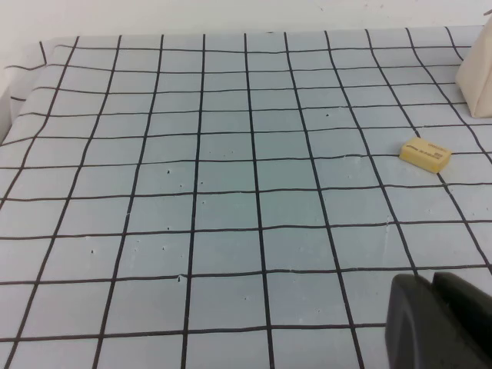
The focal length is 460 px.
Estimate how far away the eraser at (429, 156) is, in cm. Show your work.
True size ≈ 3.6 cm
Endpoints: (403, 145), (445, 163)
Apparent size = √((445 - 403)² + (163 - 145)²) = 46 px
Distance = focal length · true size / apparent size = 460 · 3.6 / 46 = 36.0 cm
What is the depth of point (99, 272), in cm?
31.3
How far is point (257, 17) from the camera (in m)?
0.571
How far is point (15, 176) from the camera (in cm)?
39.2
